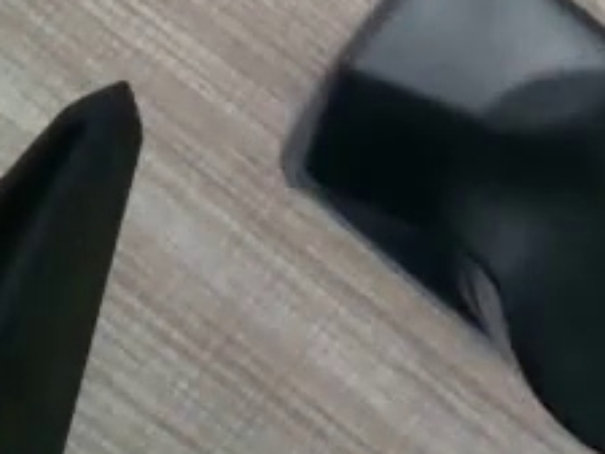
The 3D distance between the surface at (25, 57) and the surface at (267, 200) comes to 2.3in.
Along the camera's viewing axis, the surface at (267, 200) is 7.6in out.
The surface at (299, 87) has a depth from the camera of 7.5in.
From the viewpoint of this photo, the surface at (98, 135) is 4.2in away.
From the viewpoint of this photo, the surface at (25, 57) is 7.5in away.
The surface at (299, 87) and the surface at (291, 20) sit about 0.6in from each other.
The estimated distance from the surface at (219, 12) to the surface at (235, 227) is 1.8in.
